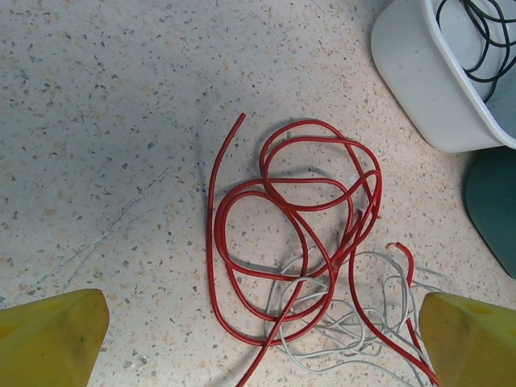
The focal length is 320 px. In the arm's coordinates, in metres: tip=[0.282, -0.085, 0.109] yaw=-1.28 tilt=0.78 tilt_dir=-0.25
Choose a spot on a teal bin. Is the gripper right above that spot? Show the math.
Teal bin: at (489, 187)
Where the gripper would land: (185, 279)
Offset right in the image ≈ 0.251 m
Offset up in the image ≈ 0.071 m
Image right, in the arm's axes = (cos(yaw), sin(yaw)) = (cos(-1.28), sin(-1.28)) = (0.287, -0.958)
Image up, in the arm's axes = (-sin(yaw), cos(yaw)) = (0.958, 0.287)
Move = offset right × image right + offset up × image up = 0.251 × (0.287, -0.958) + 0.071 × (0.958, 0.287) = (0.140, -0.220) m
Goal = tip + move = (0.282, -0.085) + (0.140, -0.220) = (0.422, -0.305) m
Length of the move = √(0.140² + (-0.220)²) = 0.261 m
Lined up (within 0.02 m)? 0.261 ≥ 0.02, so no
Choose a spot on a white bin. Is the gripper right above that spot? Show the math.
White bin: at (416, 62)
Where the gripper would land: (185, 279)
Offset right in the image ≈ 0.152 m
Offset up in the image ≈ 0.154 m
Image right, in the arm's axes = (cos(yaw), sin(yaw)) = (cos(-1.28), sin(-1.28)) = (0.287, -0.958)
Image up, in the arm's axes = (-sin(yaw), cos(yaw)) = (0.958, 0.287)
Move = offset right × image right + offset up × image up = 0.152 × (0.287, -0.958) + 0.154 × (0.958, 0.287) = (0.191, -0.101) m
Goal = tip + move = (0.282, -0.085) + (0.191, -0.101) = (0.473, -0.186) m
Length of the move = √(0.191² + (-0.101)²) = 0.216 m
Lined up (within 0.02 m)? 0.216 ≥ 0.02, so no
